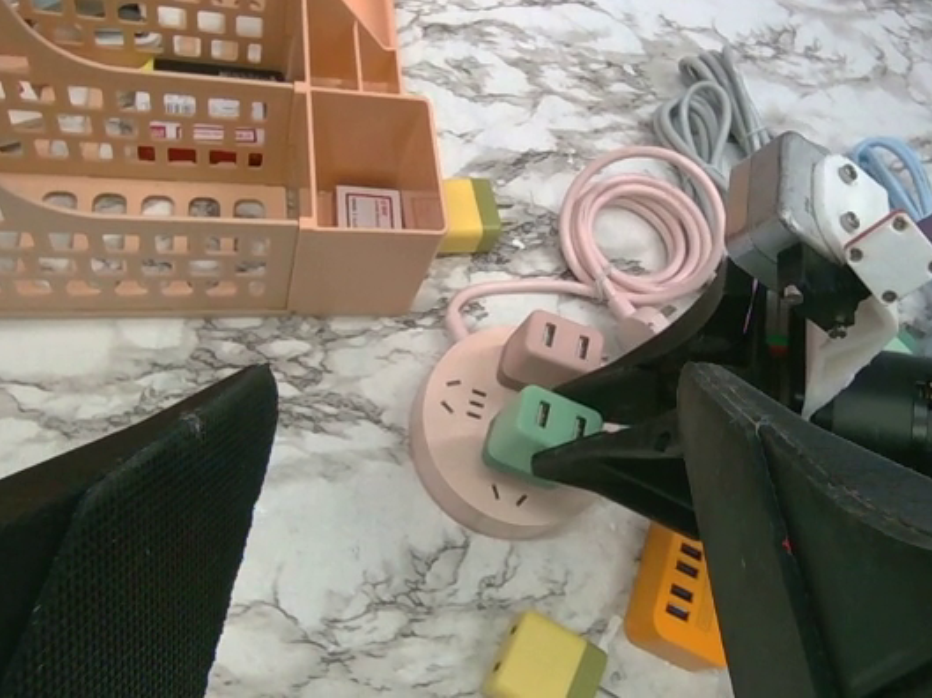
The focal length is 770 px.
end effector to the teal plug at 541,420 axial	8.6 cm
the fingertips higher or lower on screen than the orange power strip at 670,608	higher
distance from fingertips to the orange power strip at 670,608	27.7 cm
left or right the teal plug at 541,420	right
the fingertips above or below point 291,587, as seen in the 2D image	above
